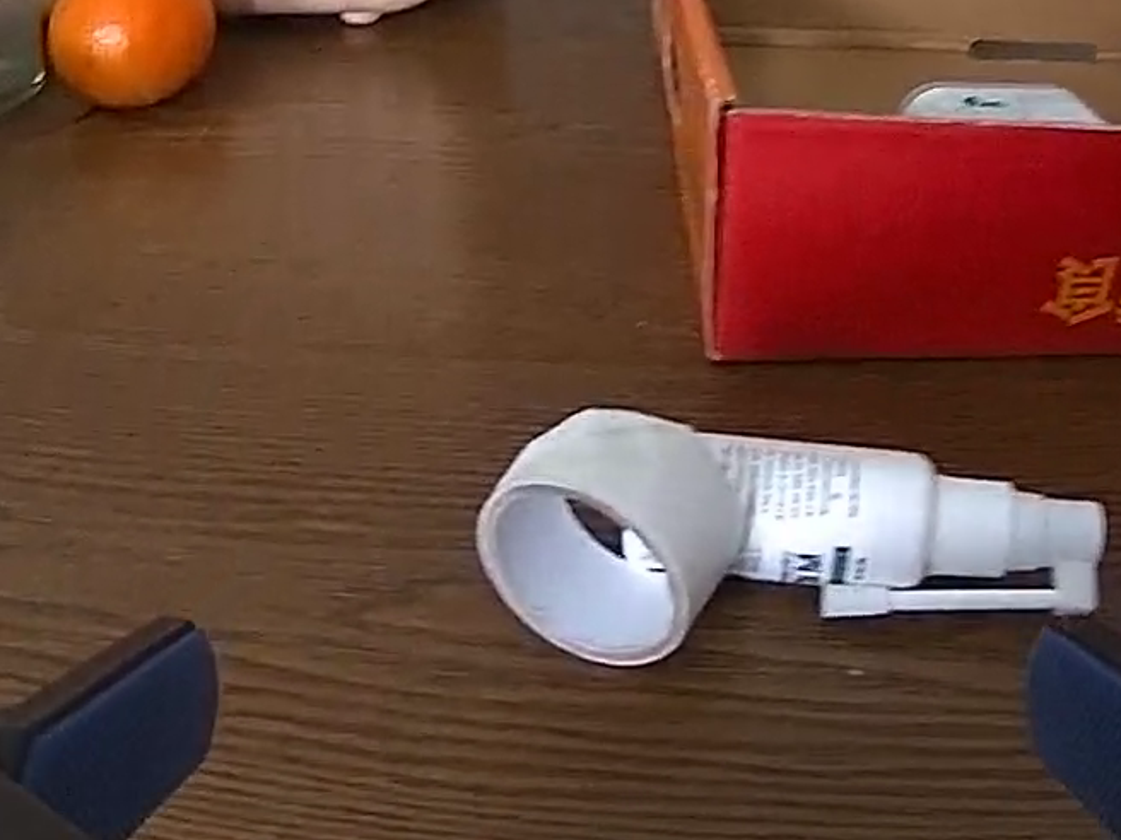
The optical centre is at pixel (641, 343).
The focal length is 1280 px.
What is the camera-relative position of the grey tape roll, in millimetres, with the axes x right, y down, z forward?
Answer: (-3, 56, 241)
